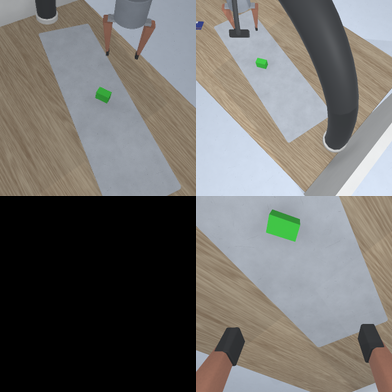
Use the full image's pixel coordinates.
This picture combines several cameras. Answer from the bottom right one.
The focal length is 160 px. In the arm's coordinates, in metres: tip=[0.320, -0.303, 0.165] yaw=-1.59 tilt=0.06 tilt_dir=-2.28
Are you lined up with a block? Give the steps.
Block: pixel (283, 225)
Going straight down, the gripper lands at: (298, 226)
Gap right in the image ~ -0.021 m
Gap up in the image ~ 0.011 m
Image right, in the arm's axes = (cos(yaw), sin(yaw)) = (cos(-1.59), sin(-1.59)) = (-0.019, -1.000)
Image up, in the arm's axes = (-sin(yaw), cos(yaw)) = (1.000, -0.019)
Move = gap right * image right + gap up * image up = -0.021 * (-0.019, -1.000) + 0.011 * (1.000, -0.019) = (0.011, 0.021) m
Goal = tip + move = (0.320, -0.303) + (0.011, 0.021) = (0.331, -0.282) m
Length of the move = sqrt(0.011**2 + 0.021**2) = 0.024 m
Lined up (within 0.02 m)? 0.024 >= 0.02, so no
